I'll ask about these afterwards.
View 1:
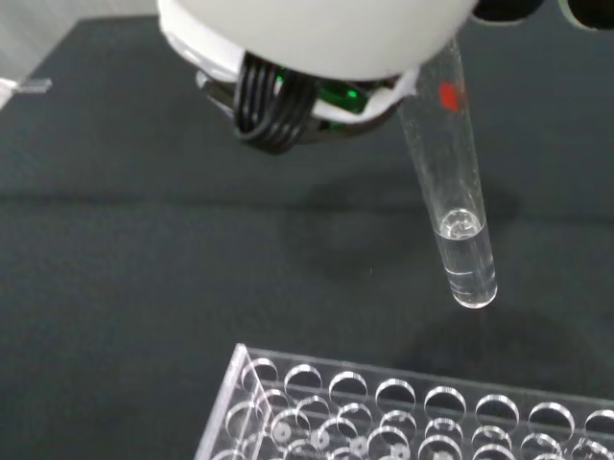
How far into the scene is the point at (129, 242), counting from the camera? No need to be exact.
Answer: About 19 in from the camera.
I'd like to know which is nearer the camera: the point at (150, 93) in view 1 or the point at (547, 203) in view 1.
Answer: The closer one is the point at (547, 203) in view 1.
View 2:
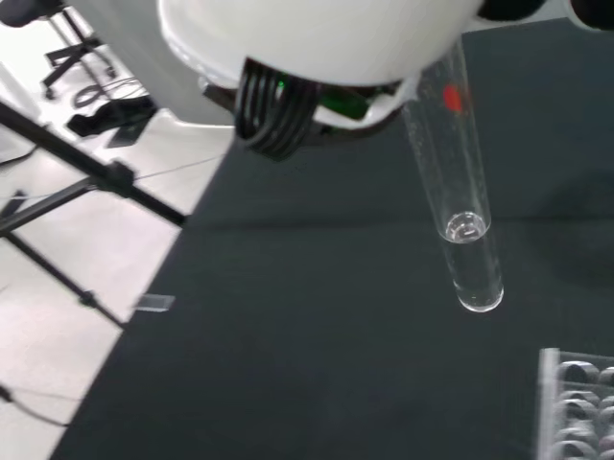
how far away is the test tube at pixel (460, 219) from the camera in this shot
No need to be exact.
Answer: Depth: 12 in.
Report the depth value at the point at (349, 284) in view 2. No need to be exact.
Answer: That's 21 in.
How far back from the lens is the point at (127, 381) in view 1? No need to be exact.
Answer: That's 16 in.
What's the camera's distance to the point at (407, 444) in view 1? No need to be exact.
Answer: It's roughly 13 in from the lens.
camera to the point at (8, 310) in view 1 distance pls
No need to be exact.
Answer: Around 18 in.
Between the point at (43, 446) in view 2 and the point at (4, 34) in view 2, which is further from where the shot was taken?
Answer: It's the point at (4, 34) in view 2.
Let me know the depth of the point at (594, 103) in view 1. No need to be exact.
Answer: Close to 21 in.
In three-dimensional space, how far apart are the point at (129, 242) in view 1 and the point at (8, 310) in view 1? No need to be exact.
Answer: roughly 4 in
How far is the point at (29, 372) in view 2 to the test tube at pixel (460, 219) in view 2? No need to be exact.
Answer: It's about 70 in.
